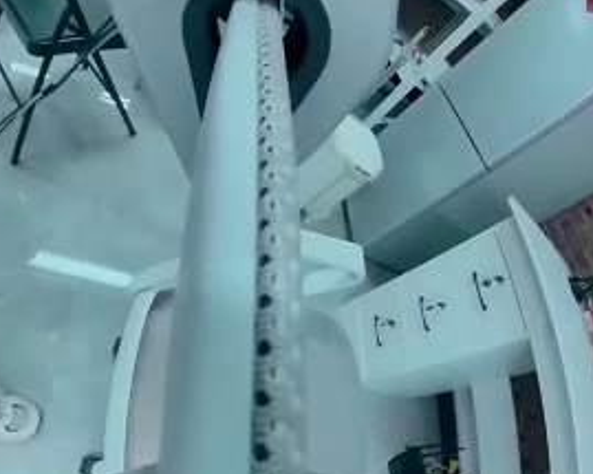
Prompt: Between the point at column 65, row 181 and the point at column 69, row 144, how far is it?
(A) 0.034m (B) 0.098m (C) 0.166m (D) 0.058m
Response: C

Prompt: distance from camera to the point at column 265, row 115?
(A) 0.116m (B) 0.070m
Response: B

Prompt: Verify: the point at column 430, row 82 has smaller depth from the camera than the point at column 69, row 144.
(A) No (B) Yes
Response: A

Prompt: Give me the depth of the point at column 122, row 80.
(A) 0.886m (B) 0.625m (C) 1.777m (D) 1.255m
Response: D

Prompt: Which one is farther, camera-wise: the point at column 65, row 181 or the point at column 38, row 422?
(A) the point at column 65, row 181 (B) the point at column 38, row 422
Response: A

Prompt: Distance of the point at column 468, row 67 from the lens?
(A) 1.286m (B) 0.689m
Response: A

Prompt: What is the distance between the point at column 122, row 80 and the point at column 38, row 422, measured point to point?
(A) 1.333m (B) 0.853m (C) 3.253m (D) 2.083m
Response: A

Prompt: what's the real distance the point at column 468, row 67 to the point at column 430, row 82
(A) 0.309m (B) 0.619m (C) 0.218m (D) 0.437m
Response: C

